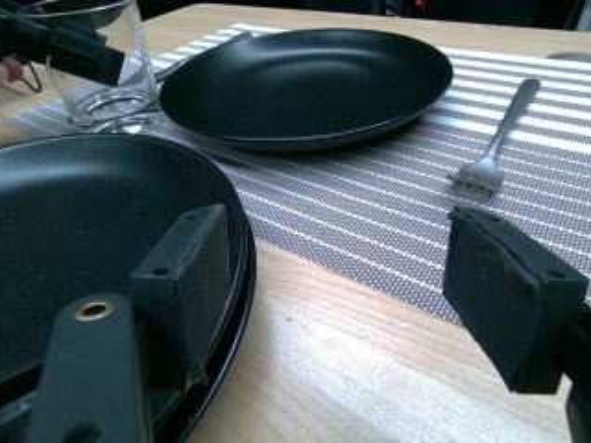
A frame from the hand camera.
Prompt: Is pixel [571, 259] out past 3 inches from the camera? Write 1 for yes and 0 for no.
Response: 1

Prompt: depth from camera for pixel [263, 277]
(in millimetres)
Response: roughly 182 millimetres

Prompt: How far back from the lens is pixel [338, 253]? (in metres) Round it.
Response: roughly 0.19 metres

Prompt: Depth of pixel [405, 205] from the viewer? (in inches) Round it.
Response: roughly 8 inches

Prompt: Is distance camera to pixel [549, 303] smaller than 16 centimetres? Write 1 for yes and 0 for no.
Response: 1

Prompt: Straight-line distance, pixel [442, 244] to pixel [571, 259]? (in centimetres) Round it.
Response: roughly 5 centimetres

